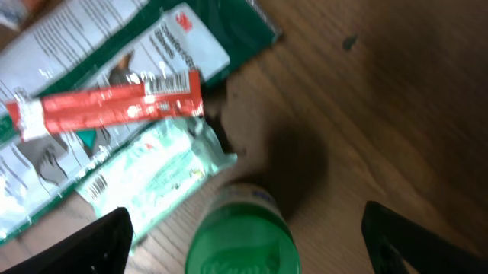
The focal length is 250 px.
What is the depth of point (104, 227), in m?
0.079
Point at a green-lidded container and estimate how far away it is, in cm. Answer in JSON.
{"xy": [242, 243], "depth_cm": 13.4}
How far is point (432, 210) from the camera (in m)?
0.219
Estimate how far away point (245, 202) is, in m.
0.158
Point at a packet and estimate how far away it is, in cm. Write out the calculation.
Location: (149, 177)
Edges: (131, 143), (180, 202)
Size in pixels = √((180 - 131)² + (202 - 143)²) = 77 px
Actual size ≈ 6.0 cm
Depth = focal length × actual size / size in pixels = 250 × 6.0 / 77 = 19.5 cm
